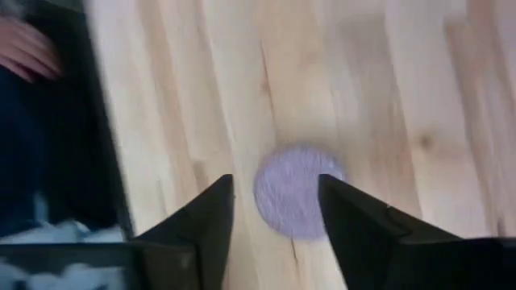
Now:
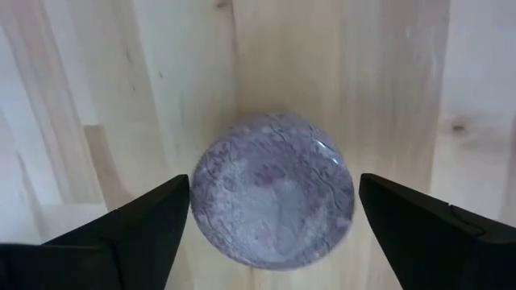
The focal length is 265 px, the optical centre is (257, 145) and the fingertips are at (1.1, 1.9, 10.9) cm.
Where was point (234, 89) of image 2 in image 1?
[274, 133]
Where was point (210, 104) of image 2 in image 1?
[261, 143]
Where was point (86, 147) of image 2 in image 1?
[194, 177]
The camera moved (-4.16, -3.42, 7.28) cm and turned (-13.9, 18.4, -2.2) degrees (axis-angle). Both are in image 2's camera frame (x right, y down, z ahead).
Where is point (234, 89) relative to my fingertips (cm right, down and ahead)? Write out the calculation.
In image 1: (274, 133)
Lens distortion: small
With the camera's turn undone = (274, 133) rotated by (13.9, -18.4, 2.2) degrees = (188, 63)
Parallax in x = 188 - 234 = -46 px
Pixels from centre = 188 - 257 = -69 px
Depth = (focal length · move right - pixels from centre · move ahead) / parallax = (265 · (-4.16) - (-69) · 7.28) / (-46) = (-1102.4 - (-502.32)) / (-46) = -600.08 / (-46) = 13.0 cm
Right of the camera = (x - centre x) · depth / focal length = (234 - 257) · 13.0 / 265 = -1.1 cm
Down from the camera = (y - centre y) · depth / focal length = (89 - 145) · 13.0 / 265 = -2.7 cm
From the fingertips = (right, down, depth) - fingertips = (-1.1, -2.7, 13.0) - (1.1, 1.9, 10.9) = (-2.2, -4.6, 2.1) cm
Would the fingertips close on that exact spot? no
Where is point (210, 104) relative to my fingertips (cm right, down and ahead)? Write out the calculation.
In image 1: (261, 143)
Lens distortion: small
With the camera's turn undone = (261, 143) rotated by (13.9, -18.4, 2.2) degrees = (173, 73)
Parallax in x = 173 - 210 = -37 px
Pixels from centre = 173 - 257 = -84 px
Depth = (focal length · move right - pixels from centre · move ahead) / parallax = (265 · (-4.16) - (-84) · 7.28) / (-37) = (-1102.4 - (-611.52)) / (-37) = -490.88 / (-37) = 13.3 cm
Right of the camera = (x - centre x) · depth / focal length = (210 - 257) · 13.3 / 265 = -2.4 cm
Down from the camera = (y - centre y) · depth / focal length = (104 - 145) · 13.3 / 265 = -2.1 cm
From the fingertips = (right, down, depth) - fingertips = (-2.4, -2.1, 13.3) - (1.1, 1.9, 10.9) = (-3.5, -4.0, 2.4) cm
Would the fingertips close on that exact spot? no
